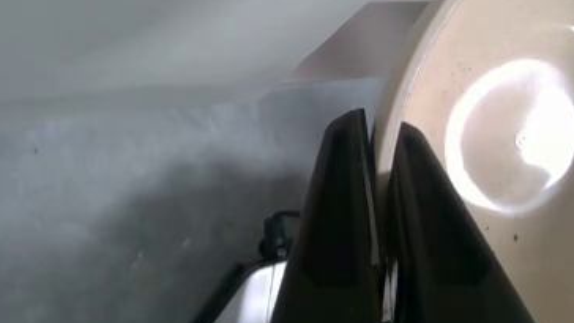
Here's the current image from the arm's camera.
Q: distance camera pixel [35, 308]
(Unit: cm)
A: I'd estimate 72.7 centimetres.
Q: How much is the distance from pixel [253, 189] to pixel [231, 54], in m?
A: Roughly 0.399 metres.
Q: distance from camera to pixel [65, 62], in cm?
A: About 39.4 centimetres.
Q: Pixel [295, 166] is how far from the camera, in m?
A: Approximately 0.854 metres.
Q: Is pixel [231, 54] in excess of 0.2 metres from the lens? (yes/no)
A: Yes.
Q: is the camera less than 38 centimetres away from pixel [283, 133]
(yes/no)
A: No.
